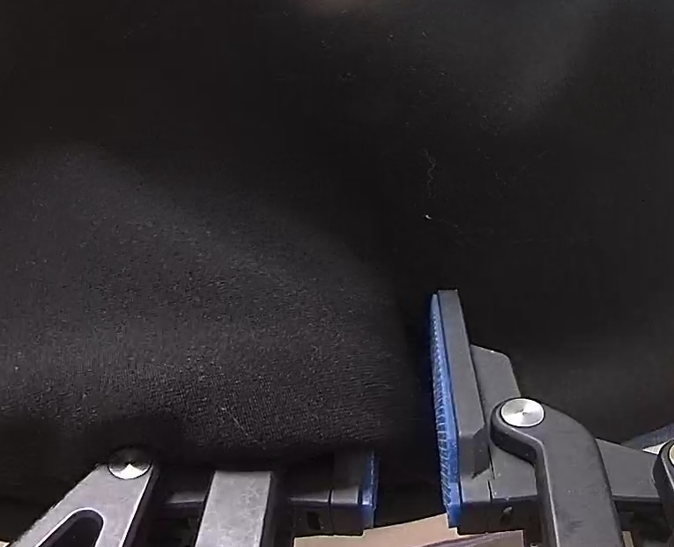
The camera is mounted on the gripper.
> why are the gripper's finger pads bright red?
They aren't red, the pads are blue.
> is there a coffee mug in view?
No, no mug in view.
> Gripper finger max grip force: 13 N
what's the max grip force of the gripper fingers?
13 N
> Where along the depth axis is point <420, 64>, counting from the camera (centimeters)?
About 14.1 centimeters
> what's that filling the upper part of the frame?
It's dark, black-looking fabric.
